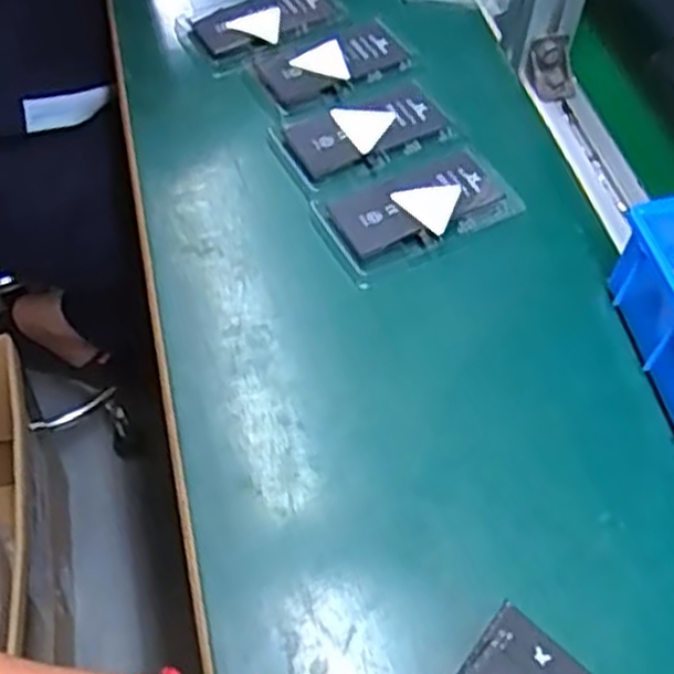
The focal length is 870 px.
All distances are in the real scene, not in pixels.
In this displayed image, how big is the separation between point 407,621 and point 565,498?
0.11m

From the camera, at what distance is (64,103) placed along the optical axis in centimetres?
78.3

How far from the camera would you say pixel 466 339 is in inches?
20.50

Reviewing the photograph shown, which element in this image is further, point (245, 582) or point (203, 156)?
point (203, 156)

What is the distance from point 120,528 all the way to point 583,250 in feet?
2.76

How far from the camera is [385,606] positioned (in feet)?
1.44

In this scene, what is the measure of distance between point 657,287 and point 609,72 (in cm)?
23.9

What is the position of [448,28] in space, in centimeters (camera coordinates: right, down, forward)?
(8.9, -24.6, 68.7)

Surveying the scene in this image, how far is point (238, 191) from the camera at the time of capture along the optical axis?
0.57m

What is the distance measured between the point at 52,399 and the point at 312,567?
2.722 ft

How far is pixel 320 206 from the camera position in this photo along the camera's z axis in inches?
22.43

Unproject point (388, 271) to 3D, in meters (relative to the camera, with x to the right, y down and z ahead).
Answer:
(0.032, -0.041, 0.546)

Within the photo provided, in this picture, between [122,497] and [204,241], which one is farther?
[122,497]

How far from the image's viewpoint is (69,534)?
1.22 m

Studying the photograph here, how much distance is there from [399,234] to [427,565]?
0.690 ft

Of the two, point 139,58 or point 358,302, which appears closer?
point 358,302

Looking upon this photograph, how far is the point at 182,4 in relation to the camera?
2.299 feet

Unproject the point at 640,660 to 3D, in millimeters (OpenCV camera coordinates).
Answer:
(144, 153, 425)

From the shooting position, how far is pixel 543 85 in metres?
0.64

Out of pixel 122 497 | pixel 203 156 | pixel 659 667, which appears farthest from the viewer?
pixel 122 497

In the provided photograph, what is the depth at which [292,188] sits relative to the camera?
1.891 feet

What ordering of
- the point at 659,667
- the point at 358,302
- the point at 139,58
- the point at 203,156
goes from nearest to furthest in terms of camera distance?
1. the point at 659,667
2. the point at 358,302
3. the point at 203,156
4. the point at 139,58

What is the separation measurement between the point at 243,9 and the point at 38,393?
68.1 cm
